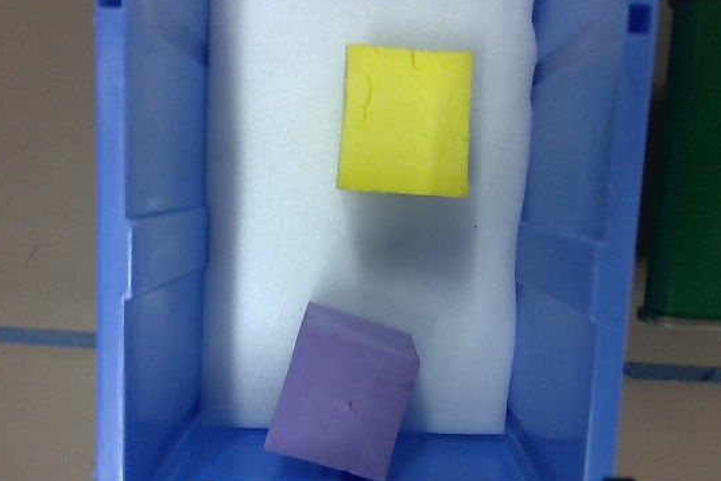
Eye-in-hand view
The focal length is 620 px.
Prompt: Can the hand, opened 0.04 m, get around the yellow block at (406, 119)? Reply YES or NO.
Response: NO

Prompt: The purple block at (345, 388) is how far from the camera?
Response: 0.289 m

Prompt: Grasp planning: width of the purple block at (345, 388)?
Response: 0.057 m

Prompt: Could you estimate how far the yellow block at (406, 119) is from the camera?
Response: 0.269 m

